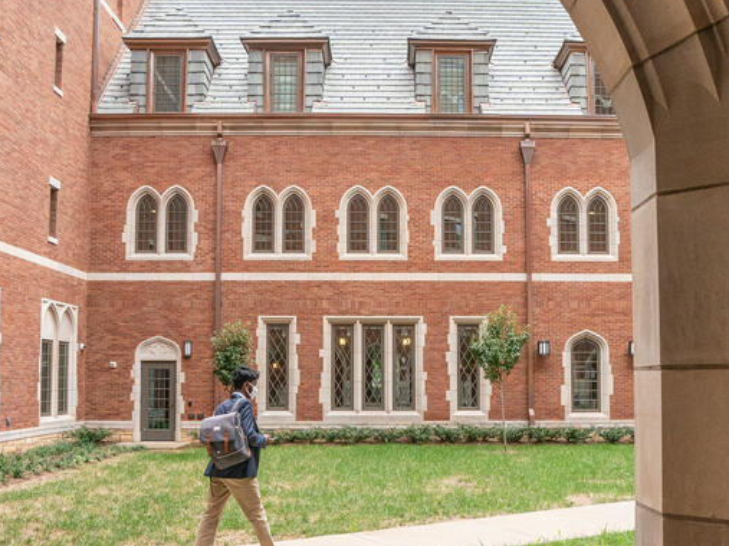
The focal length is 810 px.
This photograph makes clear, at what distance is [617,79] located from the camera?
3.02 m

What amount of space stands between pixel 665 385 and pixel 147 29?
25039 mm

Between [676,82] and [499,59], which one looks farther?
[499,59]

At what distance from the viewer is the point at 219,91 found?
23881 millimetres

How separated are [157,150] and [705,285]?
21.3 metres

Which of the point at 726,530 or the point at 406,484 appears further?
the point at 406,484

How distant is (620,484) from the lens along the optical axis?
40.2ft

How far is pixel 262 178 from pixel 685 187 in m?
20.2

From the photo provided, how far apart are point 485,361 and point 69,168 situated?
37.7ft

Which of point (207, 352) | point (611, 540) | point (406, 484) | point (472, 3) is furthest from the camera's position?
point (472, 3)

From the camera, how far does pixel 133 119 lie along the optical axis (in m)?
22.6

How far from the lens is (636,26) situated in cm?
283

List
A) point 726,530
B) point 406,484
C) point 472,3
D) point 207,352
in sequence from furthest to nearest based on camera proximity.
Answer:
point 472,3, point 207,352, point 406,484, point 726,530

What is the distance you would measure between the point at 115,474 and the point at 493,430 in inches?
399

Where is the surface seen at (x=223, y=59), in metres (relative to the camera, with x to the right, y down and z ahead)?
(-4.03, -6.18, 24.64)

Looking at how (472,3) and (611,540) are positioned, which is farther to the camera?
(472,3)

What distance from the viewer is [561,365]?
21.4 meters

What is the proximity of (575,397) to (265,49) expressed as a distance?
13.2 metres

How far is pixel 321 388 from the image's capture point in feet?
71.0

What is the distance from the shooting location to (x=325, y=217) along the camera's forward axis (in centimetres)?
2217

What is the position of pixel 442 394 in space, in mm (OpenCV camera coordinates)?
(2142, 3305, 21472)

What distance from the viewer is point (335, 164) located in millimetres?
22331

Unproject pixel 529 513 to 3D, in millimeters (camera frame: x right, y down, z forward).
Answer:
(2099, 3041, 9843)
